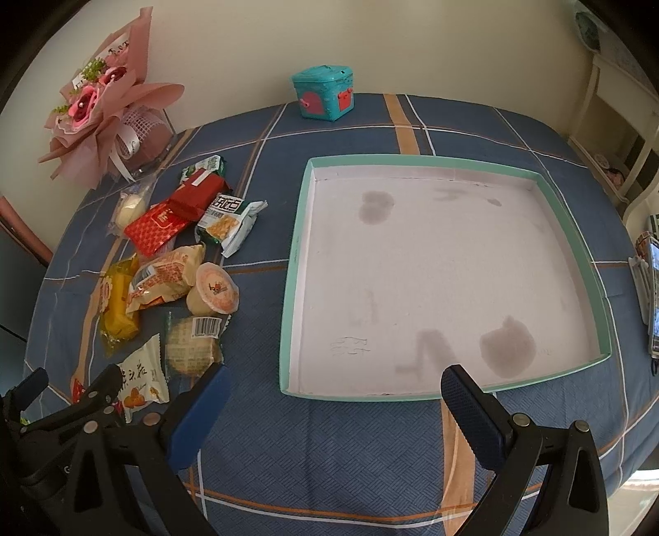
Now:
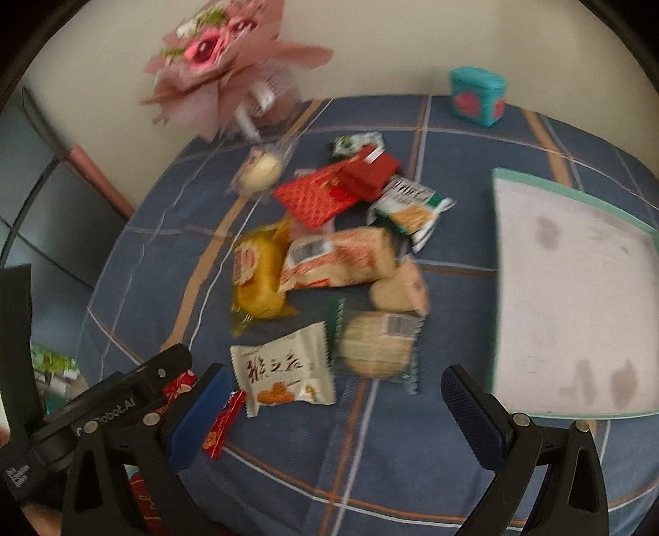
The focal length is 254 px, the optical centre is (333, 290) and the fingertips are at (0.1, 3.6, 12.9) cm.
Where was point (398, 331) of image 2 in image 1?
[203, 331]
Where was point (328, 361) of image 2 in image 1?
[161, 365]
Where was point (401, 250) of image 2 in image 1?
[221, 259]
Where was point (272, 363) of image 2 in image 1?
[129, 374]
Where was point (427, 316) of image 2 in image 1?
[232, 315]
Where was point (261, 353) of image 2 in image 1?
[123, 367]
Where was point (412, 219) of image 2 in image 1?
[222, 229]
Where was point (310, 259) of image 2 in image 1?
[142, 282]
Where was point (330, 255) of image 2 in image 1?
[155, 276]
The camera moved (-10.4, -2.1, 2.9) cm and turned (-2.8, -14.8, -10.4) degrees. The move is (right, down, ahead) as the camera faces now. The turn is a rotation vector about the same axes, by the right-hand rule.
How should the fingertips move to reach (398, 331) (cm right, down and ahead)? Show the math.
Match in image 1: (203, 331)
Lens distortion: too large to triangulate
Estimated depth ≈ 17.5 cm
Right of the camera = (x - centre x) · depth / focal length = (398 - 333) · 17.5 / 254 = 4.5 cm
Down from the camera = (y - centre y) · depth / focal length = (331 - 290) · 17.5 / 254 = 2.8 cm
From the fingertips = (right, down, depth) - fingertips = (4.5, 2.8, 17.5) - (0.1, 3.6, 12.9) = (4.4, -0.8, 4.6) cm
Is that point where the fingertips would close? no
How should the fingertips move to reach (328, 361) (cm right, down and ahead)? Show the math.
Match in image 1: (161, 365)
Lens distortion: too large to triangulate
Estimated depth ≈ 18.6 cm
Right of the camera = (x - centre x) · depth / focal length = (328 - 333) · 18.6 / 254 = -0.4 cm
Down from the camera = (y - centre y) · depth / focal length = (361 - 290) · 18.6 / 254 = 5.2 cm
From the fingertips = (right, down, depth) - fingertips = (-0.4, 5.2, 18.6) - (0.1, 3.6, 12.9) = (-0.5, 1.6, 5.7) cm
Is that point where the fingertips would close? no
